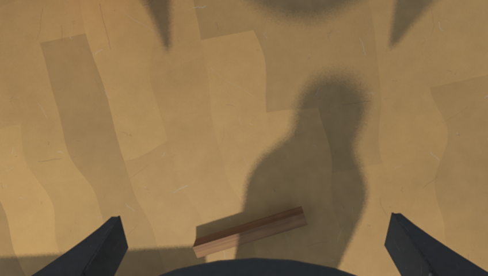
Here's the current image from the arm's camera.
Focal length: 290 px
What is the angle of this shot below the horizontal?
77°.
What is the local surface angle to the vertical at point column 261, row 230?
90°.
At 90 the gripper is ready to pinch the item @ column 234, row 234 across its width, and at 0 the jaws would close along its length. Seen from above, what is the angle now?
18°.
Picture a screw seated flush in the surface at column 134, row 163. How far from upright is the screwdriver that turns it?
0°.
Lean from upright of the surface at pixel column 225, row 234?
1°.
